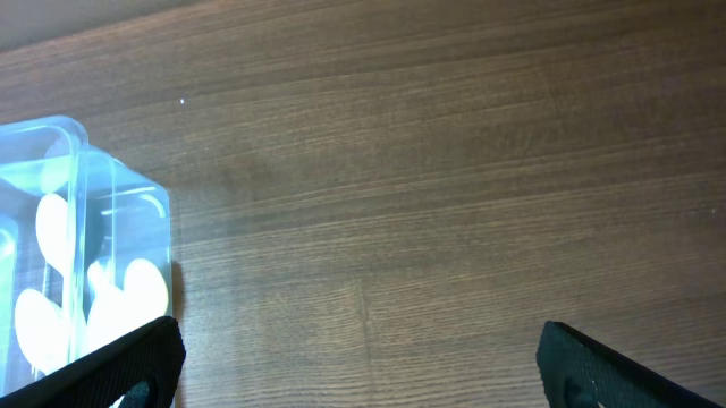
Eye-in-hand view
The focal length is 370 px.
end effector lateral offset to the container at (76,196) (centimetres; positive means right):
-16
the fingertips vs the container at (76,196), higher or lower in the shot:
lower
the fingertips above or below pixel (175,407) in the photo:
above
